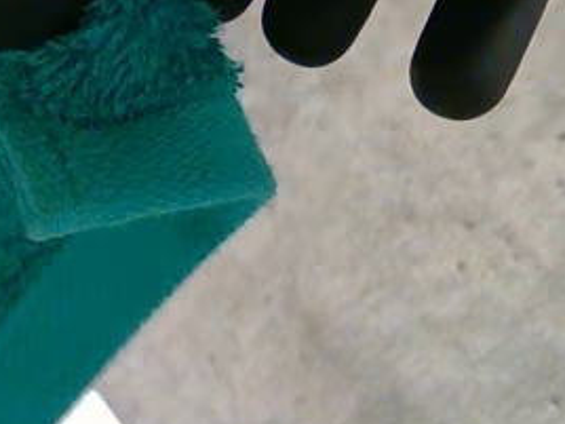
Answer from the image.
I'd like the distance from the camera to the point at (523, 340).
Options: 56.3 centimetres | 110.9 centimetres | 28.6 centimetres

56.3 centimetres

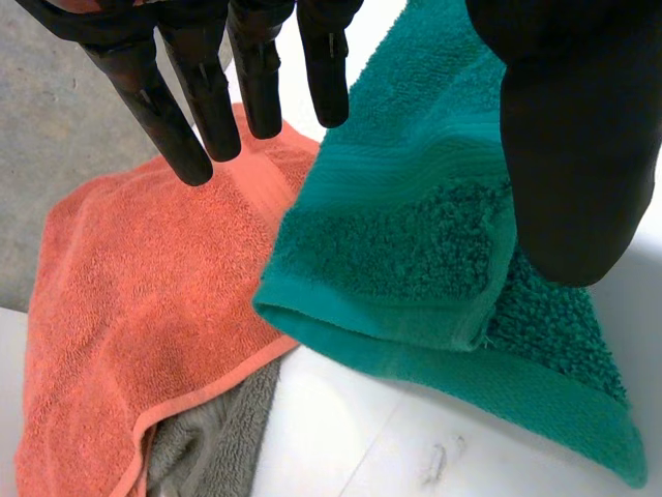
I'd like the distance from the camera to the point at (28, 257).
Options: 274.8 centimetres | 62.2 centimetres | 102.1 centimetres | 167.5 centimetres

62.2 centimetres

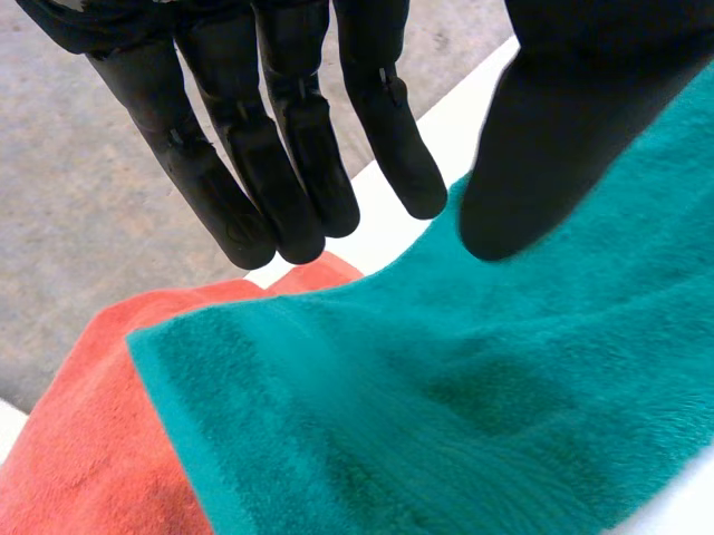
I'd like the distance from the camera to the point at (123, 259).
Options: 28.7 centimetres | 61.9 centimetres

61.9 centimetres

